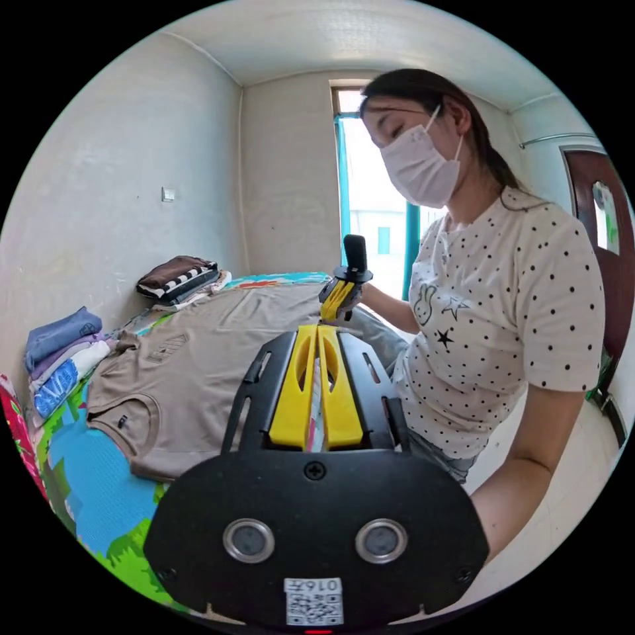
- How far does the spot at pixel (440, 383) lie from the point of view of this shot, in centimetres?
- roughly 29.5cm
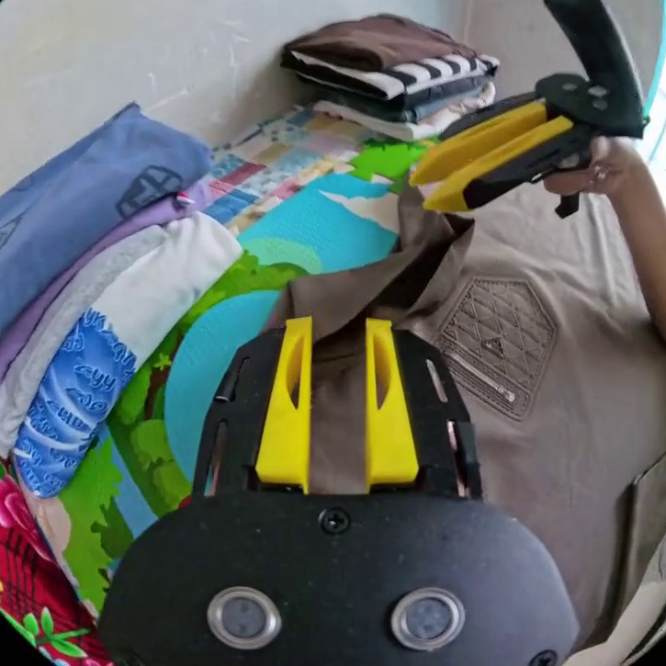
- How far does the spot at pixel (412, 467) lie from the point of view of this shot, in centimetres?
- roughly 6.2cm
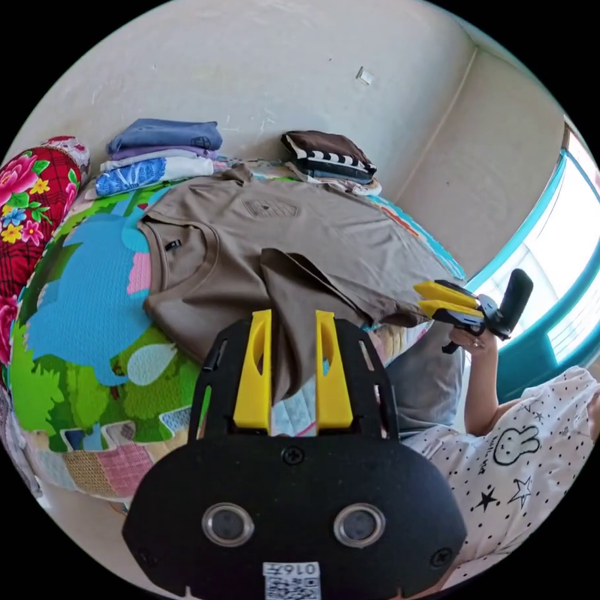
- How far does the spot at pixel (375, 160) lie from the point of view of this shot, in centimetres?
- roughly 112.2cm
